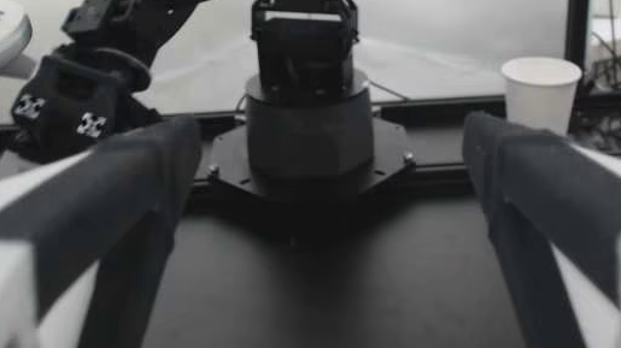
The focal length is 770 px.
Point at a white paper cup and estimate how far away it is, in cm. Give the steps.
Position in the image: (538, 90)
Endpoints: (504, 82), (573, 100)
Span in the image = sqrt((573 - 504)^2 + (100 - 82)^2) = 71 px
Actual span ≈ 6.7 cm
Distance = focal length * actual span / span in the image = 770 * 6.7 / 71 = 72.7 cm
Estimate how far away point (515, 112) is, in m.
0.760
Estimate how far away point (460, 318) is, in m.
0.534
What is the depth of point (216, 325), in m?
0.539
